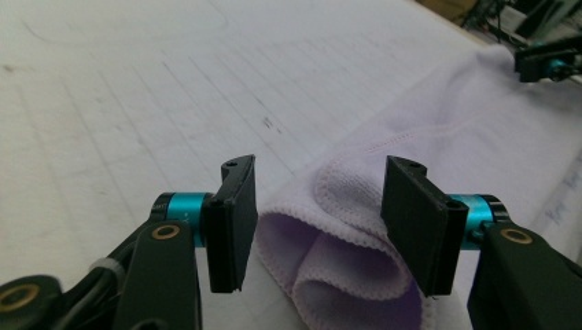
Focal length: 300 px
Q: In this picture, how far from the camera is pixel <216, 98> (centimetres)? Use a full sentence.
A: From where the picture was taken, pixel <216, 98> is about 19.2 centimeters away.
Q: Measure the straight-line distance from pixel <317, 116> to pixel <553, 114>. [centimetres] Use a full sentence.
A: The actual distance between pixel <317, 116> and pixel <553, 114> is close to 24.6 centimeters.
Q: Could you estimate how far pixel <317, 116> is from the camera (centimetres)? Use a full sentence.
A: The range from the camera to pixel <317, 116> is 20.6 centimeters.
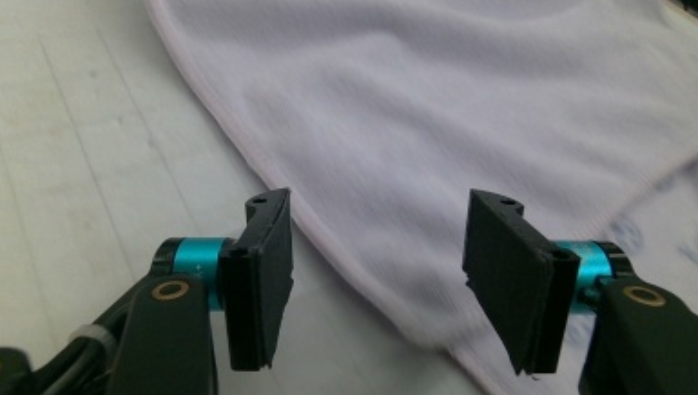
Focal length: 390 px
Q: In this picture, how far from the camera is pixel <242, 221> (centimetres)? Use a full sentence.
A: From where the picture was taken, pixel <242, 221> is about 12.1 centimeters away.
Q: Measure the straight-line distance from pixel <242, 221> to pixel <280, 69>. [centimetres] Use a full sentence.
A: The actual distance between pixel <242, 221> and pixel <280, 69> is close to 7.5 centimeters.
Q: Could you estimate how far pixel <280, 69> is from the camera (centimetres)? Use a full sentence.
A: The range from the camera to pixel <280, 69> is 16.4 centimeters.
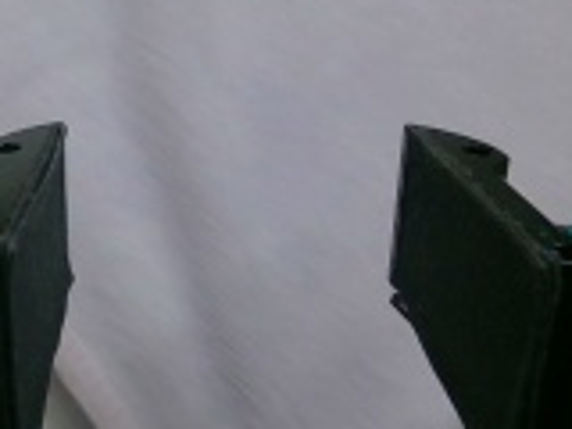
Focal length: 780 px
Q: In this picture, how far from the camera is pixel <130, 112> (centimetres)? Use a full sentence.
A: From where the picture was taken, pixel <130, 112> is about 18.2 centimeters away.
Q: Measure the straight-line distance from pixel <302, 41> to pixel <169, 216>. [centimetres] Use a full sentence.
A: The actual distance between pixel <302, 41> and pixel <169, 216> is close to 8.0 centimeters.
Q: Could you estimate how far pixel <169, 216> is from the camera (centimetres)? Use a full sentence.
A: The range from the camera to pixel <169, 216> is 16.6 centimeters.
